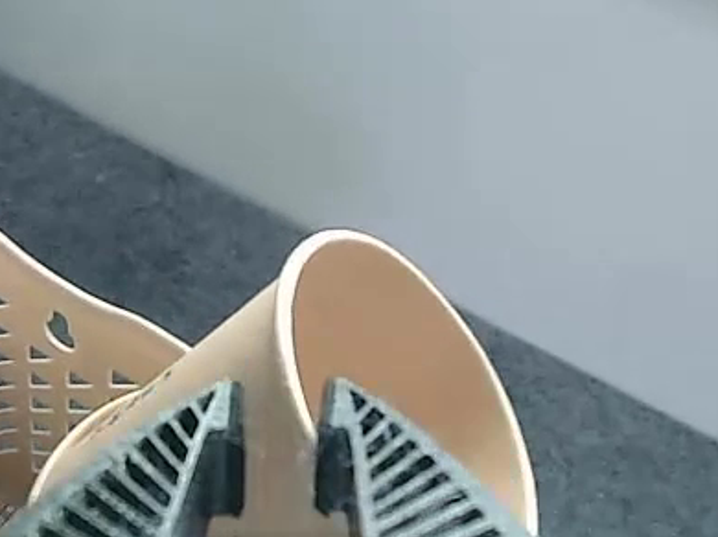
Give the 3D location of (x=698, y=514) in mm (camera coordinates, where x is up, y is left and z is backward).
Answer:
(-121, -166, -426)

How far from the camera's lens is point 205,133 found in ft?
1.546

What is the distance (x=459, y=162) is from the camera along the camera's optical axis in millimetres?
415

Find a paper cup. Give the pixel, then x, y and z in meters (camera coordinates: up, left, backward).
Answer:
[413,341], at (-0.016, -0.012, -0.186)

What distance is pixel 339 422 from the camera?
0.119m

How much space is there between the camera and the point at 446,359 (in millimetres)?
184

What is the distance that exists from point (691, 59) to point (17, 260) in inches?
10.50

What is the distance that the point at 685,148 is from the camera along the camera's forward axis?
365mm

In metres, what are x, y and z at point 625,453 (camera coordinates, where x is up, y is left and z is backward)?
(-0.094, -0.135, -0.438)

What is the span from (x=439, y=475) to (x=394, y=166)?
0.336m

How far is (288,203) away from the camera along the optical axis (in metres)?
0.479

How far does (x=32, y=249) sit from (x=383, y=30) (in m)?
0.210

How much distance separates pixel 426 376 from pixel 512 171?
239 millimetres

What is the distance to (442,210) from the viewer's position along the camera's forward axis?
43.9 centimetres

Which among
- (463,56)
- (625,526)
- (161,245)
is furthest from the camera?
(161,245)

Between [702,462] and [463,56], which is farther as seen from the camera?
[702,462]

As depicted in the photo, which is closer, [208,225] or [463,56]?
[463,56]

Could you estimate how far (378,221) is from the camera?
46.1cm
